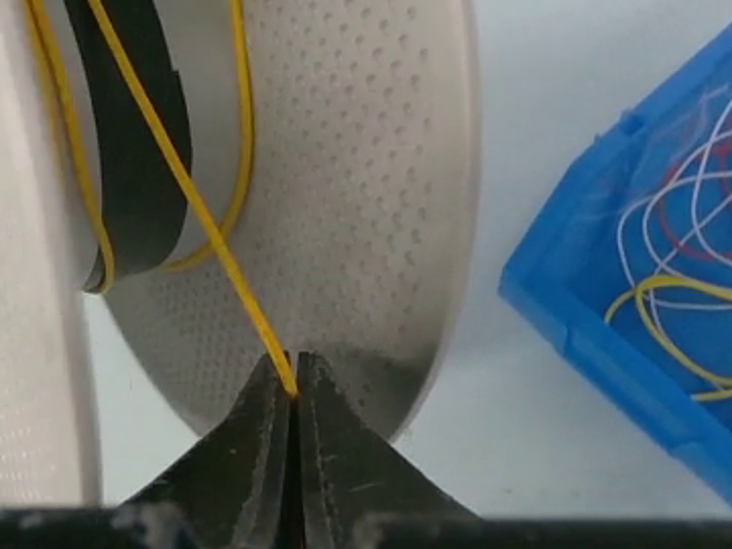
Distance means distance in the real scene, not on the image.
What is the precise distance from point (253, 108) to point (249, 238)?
0.093 feet

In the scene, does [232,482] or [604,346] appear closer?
[232,482]

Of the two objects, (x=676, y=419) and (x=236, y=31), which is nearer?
(x=236, y=31)

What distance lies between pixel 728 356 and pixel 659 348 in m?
0.033

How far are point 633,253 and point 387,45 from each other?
336 millimetres

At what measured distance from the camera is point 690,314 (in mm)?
418

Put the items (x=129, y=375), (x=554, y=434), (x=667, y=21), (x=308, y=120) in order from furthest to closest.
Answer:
(x=667, y=21) > (x=129, y=375) > (x=554, y=434) > (x=308, y=120)

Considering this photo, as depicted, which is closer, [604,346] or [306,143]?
[306,143]

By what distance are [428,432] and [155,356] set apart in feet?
0.743

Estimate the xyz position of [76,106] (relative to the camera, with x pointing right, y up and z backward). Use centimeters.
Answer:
(-5.1, 3.0, -13.7)

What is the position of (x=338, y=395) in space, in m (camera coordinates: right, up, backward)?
(-0.004, -0.018, -0.118)

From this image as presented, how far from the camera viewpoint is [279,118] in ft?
0.490

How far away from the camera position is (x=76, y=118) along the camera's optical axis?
137 mm

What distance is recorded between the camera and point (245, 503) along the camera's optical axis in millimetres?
79

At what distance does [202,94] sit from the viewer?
15.4cm

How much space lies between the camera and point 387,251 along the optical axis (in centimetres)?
13.5

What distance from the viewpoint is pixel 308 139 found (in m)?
0.144

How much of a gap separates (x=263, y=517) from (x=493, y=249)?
1.248ft

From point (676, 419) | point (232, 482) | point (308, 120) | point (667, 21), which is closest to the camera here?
point (232, 482)

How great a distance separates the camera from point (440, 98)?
118 mm

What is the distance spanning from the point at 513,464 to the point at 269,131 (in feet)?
0.952

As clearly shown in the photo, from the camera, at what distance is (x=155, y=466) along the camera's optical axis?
41.2 centimetres

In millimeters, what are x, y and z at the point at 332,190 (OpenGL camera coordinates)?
(-6, 15, -142)
